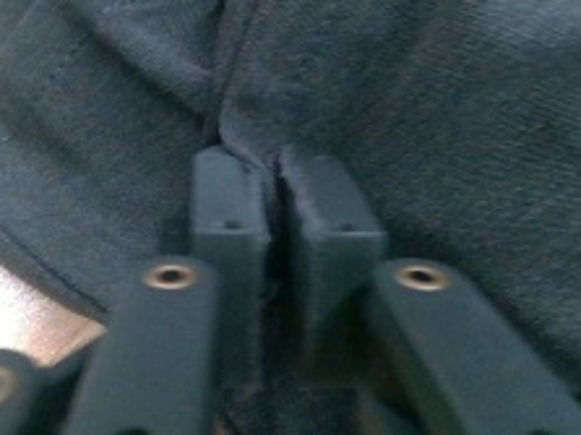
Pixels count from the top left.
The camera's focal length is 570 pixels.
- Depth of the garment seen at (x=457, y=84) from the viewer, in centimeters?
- 9.7 cm
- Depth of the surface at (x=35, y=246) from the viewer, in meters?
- 0.098 m
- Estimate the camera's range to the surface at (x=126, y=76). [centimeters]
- 11.0 cm
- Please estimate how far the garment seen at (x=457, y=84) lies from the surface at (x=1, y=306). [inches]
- 3.6 in
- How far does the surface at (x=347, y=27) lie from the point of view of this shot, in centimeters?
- 10.3 cm
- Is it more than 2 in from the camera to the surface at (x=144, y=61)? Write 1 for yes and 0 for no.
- 1
